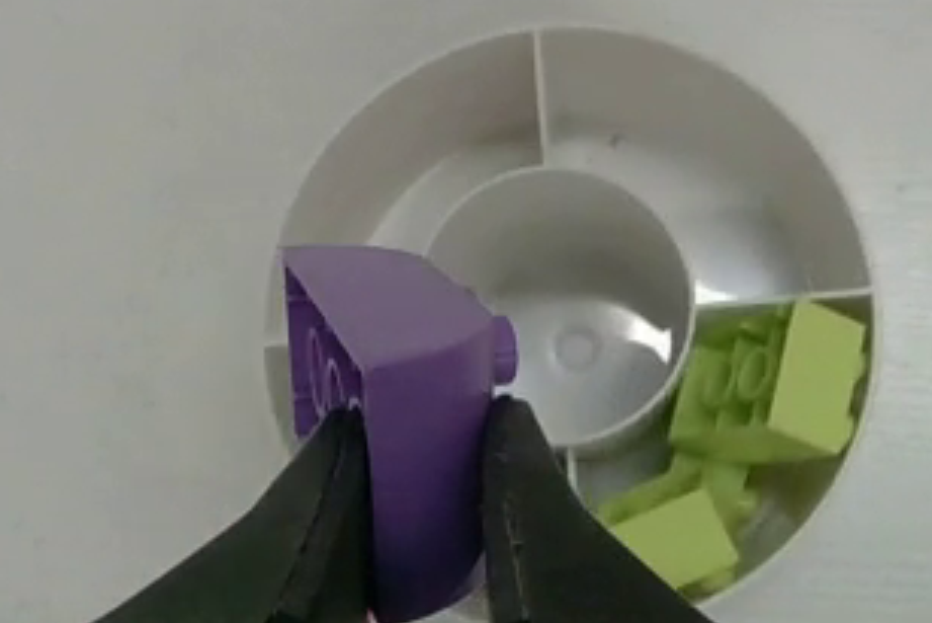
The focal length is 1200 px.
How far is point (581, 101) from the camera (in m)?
0.321
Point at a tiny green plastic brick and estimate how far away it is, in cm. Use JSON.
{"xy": [684, 542], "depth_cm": 27.5}
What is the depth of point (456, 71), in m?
0.306
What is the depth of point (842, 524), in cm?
35.8
